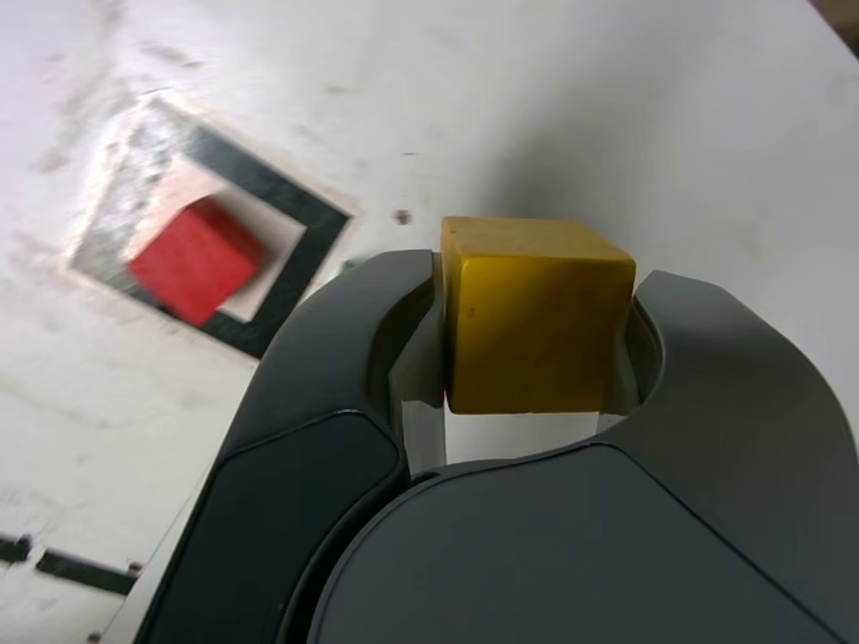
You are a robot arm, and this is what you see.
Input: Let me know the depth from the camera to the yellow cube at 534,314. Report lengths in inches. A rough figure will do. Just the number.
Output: 4
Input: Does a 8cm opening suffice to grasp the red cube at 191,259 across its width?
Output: Yep
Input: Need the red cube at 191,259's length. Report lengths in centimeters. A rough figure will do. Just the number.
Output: 6
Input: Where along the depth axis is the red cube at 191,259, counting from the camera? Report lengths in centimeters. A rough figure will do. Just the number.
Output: 24
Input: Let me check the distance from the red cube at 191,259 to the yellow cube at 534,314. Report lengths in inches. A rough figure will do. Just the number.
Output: 7
